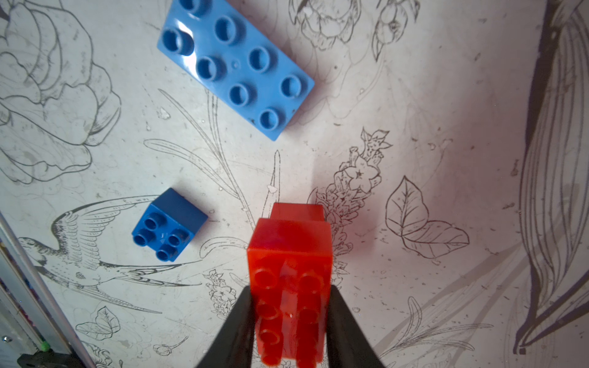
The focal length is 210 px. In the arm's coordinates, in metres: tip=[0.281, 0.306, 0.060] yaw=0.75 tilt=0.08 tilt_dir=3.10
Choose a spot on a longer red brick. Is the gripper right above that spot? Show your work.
Longer red brick: at (288, 280)
Going straight down, the gripper lands at: (290, 298)
Gap right in the picture ~ -0.001 m
Gap up in the picture ~ 0.020 m
Picture right, in the arm's axes = (cos(yaw), sin(yaw)) = (cos(0.75), sin(0.75)) = (0.732, 0.682)
Picture up, in the arm's axes = (-sin(yaw), cos(yaw)) = (-0.682, 0.732)
Move = gap right * picture right + gap up * picture up = -0.001 * (0.732, 0.682) + 0.020 * (-0.682, 0.732) = (-0.014, 0.014) m
Goal = tip + move = (0.281, 0.306) + (-0.014, 0.014) = (0.267, 0.320) m
Distance to move = sqrt((-0.014)**2 + 0.014**2) = 0.01980 m
Lined up (within 0.02 m)? 0.01980 < 0.02, so yes
